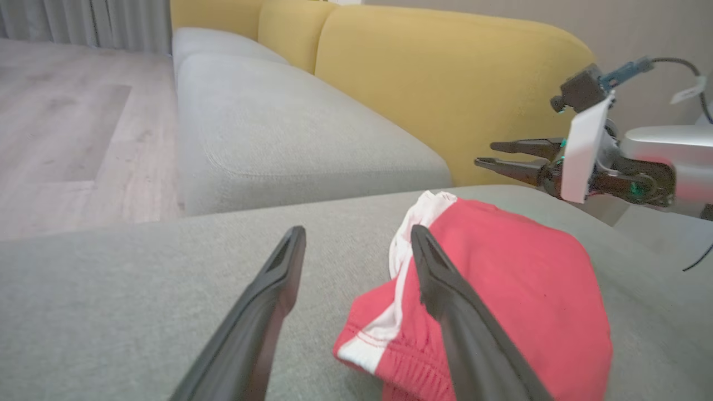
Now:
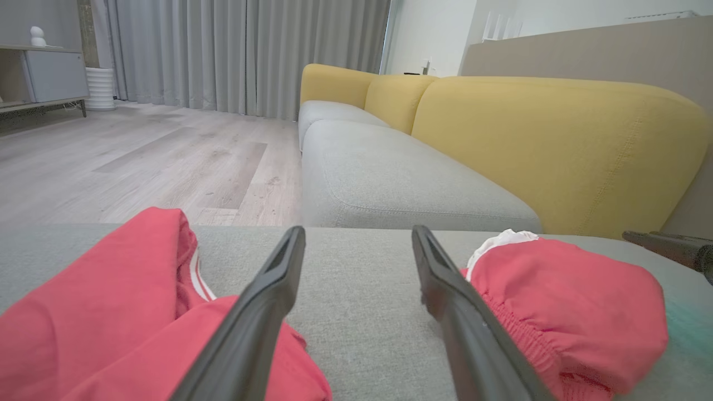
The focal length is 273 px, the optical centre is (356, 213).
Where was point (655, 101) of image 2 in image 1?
[558, 42]
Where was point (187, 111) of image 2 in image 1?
[7, 44]
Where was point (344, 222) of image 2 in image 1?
[232, 197]
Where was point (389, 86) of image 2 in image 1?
[285, 13]
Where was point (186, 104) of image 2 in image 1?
[4, 34]
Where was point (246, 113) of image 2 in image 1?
[99, 45]
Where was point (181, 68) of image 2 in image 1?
out of view
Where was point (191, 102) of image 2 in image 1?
[11, 29]
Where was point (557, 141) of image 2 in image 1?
[465, 84]
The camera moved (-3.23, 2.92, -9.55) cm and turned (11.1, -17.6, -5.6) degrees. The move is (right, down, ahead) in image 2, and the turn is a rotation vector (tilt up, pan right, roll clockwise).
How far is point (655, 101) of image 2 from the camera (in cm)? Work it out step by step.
Match in image 1: (558, 42)
Lens distortion: too large to triangulate
Depth by eye: about 54.0 cm
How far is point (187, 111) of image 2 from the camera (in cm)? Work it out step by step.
Match in image 1: (7, 44)
Lens distortion: too large to triangulate
Depth by eye: about 283.1 cm
